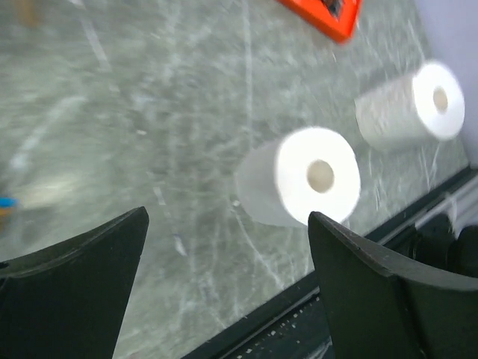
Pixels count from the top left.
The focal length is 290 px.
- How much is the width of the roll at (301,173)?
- It's about 0.094 metres across.
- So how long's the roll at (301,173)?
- Estimated 0.146 metres.
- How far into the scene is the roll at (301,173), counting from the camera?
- The roll at (301,173) sits about 0.297 metres away.
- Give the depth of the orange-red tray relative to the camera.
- Its depth is about 0.449 metres.
